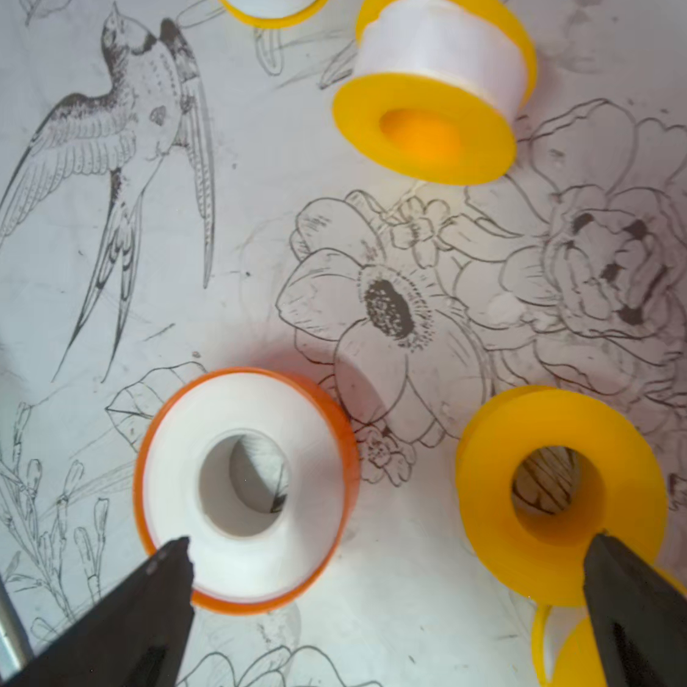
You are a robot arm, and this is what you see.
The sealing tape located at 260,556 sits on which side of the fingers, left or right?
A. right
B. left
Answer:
B
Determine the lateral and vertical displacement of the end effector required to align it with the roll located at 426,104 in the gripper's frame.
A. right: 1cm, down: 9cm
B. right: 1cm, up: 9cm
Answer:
B
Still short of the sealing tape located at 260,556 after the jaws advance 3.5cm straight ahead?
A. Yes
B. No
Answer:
B
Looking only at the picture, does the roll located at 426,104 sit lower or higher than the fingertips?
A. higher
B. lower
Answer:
A
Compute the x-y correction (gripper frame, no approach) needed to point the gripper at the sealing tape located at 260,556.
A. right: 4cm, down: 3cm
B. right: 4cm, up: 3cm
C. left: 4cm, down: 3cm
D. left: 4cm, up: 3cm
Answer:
C
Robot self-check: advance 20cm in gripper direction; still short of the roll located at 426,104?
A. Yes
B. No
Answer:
B
